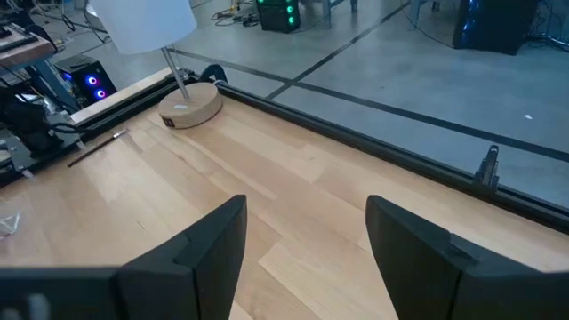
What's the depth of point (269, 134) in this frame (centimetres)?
Approximately 54.9 centimetres.
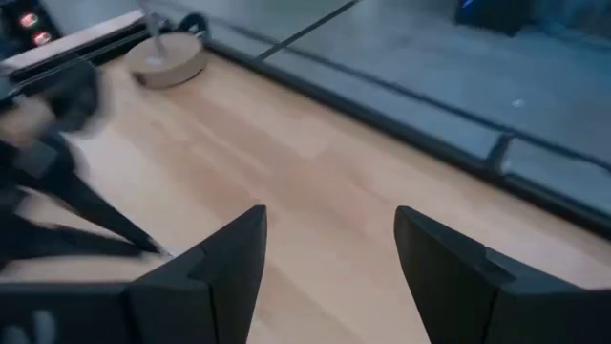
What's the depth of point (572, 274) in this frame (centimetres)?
Approximately 30.5 centimetres.
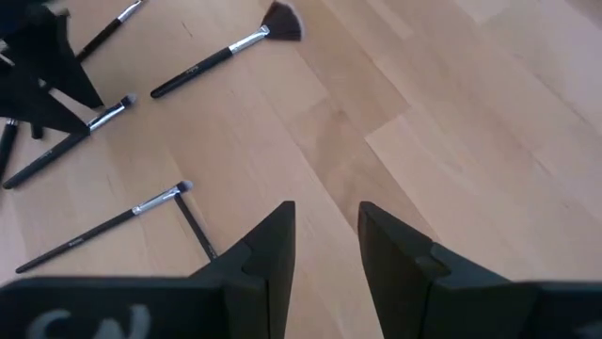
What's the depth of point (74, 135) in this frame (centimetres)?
Approximately 27.5 centimetres.
